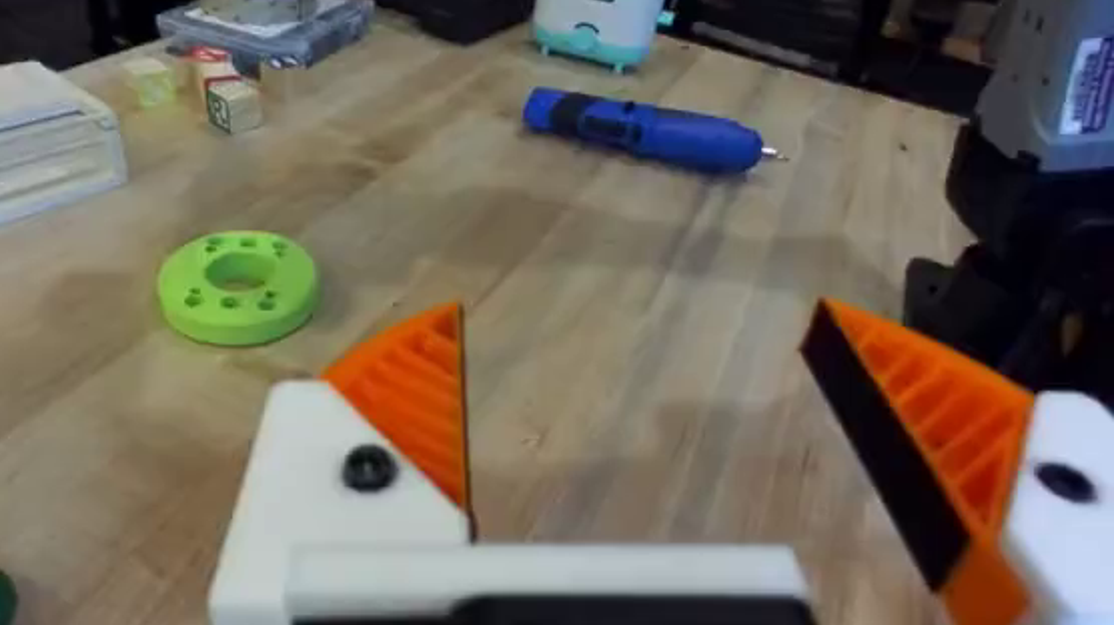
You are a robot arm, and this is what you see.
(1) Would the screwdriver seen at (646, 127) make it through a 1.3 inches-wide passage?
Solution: nope
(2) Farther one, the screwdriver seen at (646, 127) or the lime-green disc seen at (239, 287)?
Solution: The screwdriver, it's more distant.
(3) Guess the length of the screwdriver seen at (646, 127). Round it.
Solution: That's around 8 inches.
